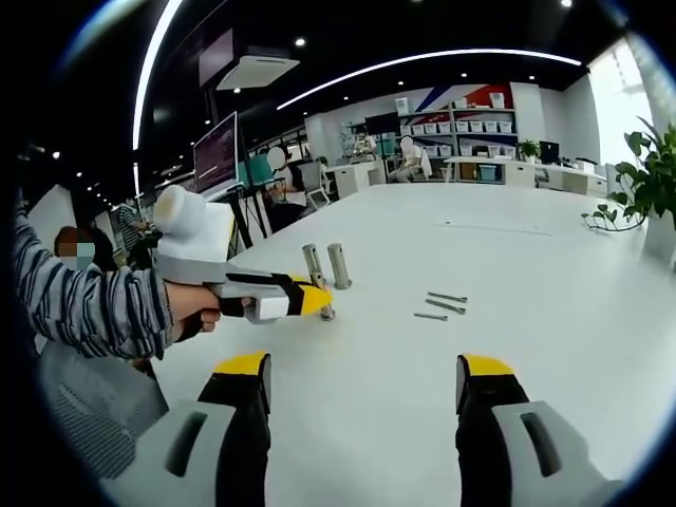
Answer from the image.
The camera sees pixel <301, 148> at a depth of 228.0 in.
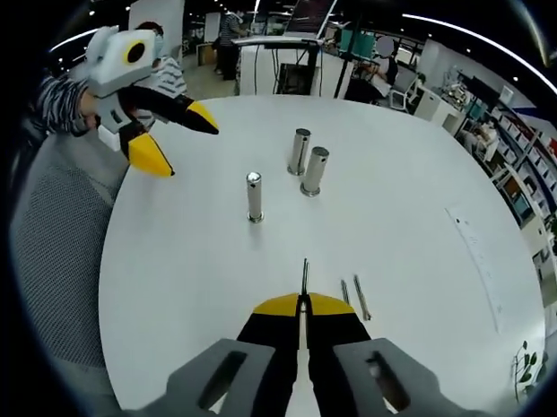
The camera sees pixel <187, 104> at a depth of 6.6 in.
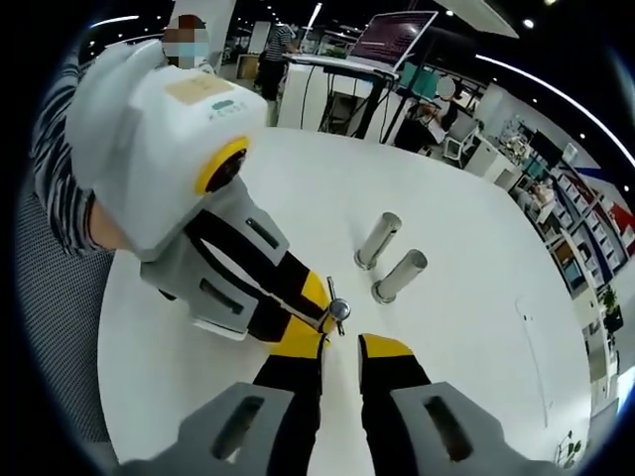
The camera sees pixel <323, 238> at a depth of 9.0 in.
